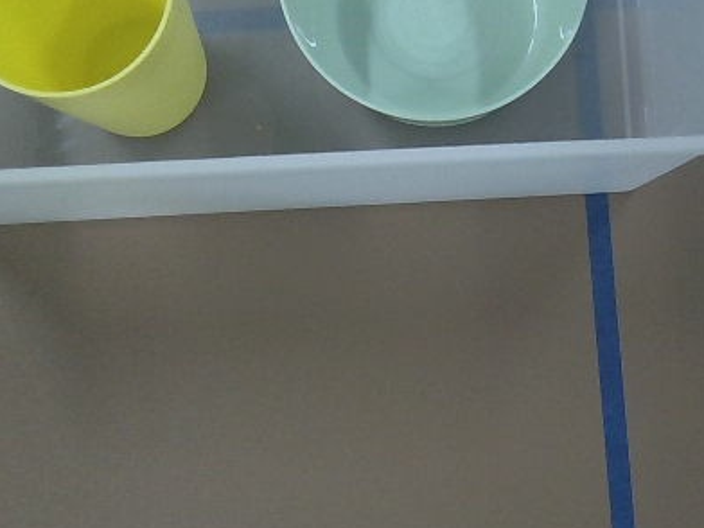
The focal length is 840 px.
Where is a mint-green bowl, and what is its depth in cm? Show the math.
Position in the image: (433, 13)
Edges: (286, 16), (580, 16)
Size in pixels = 580 - 286 = 294 px
Physical size ≈ 11.5 cm
Depth = focal length * physical size / size in pixels = 840 * 11.5 / 294 = 32.9 cm
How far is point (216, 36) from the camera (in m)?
0.363
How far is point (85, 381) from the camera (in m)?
0.354
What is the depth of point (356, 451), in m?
0.355
